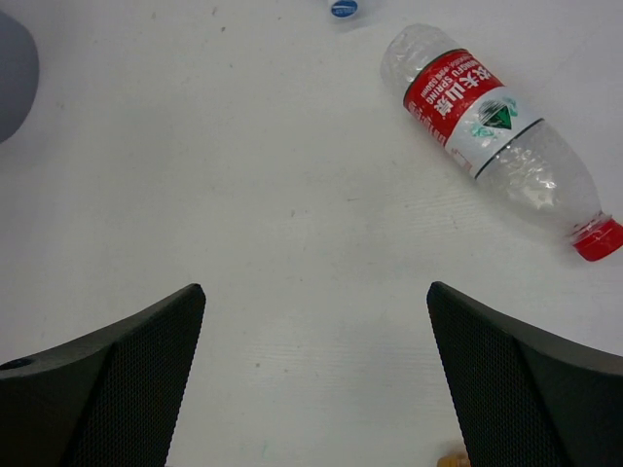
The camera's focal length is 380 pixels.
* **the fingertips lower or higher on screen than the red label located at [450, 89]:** lower
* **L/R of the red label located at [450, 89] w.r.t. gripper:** right
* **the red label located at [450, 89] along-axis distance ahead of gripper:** 18.7 centimetres
